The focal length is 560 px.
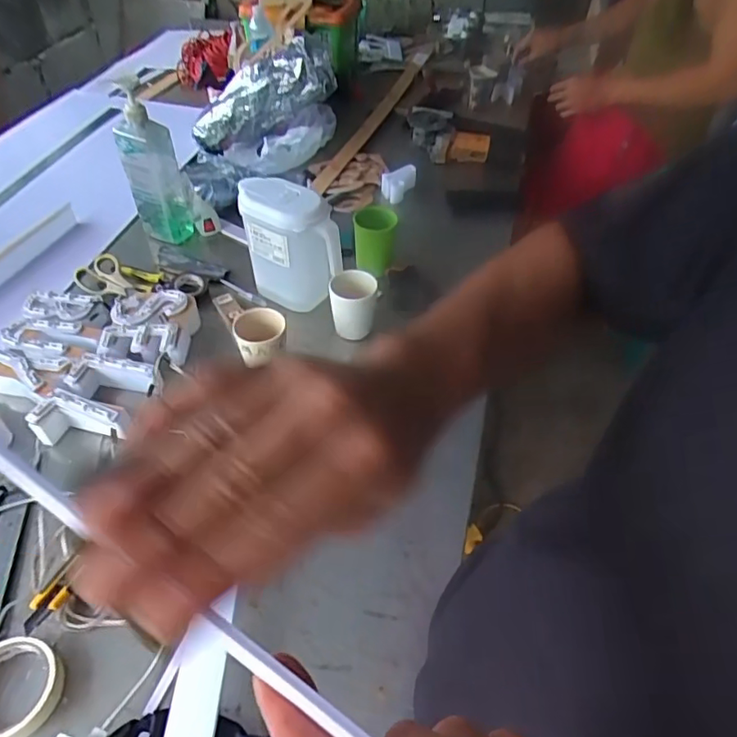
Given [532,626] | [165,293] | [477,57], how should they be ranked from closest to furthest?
[532,626]
[165,293]
[477,57]

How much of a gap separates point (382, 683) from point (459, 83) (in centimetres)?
144.3

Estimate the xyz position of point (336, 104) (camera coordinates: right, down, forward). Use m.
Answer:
(-0.084, -0.683, 1.445)

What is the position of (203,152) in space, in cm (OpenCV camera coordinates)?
(-41.4, -54.2, 140.3)

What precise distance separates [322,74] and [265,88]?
0.469 feet

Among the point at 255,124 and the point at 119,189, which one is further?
the point at 255,124

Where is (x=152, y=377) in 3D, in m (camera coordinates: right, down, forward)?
(-0.308, 0.013, 0.799)

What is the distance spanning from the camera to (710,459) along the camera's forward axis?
216 mm

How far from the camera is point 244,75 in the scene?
1.414 meters

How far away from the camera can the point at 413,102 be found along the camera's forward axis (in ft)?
5.001

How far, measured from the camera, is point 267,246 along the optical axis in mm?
885

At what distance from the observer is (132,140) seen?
0.986 m

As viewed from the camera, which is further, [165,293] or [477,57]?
[477,57]

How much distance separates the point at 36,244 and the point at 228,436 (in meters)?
1.137

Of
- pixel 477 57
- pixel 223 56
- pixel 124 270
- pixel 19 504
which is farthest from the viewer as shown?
pixel 223 56

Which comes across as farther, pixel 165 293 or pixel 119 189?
pixel 119 189

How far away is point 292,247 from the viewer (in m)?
0.855

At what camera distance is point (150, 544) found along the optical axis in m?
0.164

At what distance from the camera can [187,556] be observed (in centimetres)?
16.6

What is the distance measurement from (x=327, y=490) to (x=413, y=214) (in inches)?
41.46

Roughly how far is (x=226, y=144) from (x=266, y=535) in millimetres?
1462

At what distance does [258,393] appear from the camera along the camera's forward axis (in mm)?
204

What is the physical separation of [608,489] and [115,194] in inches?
42.98
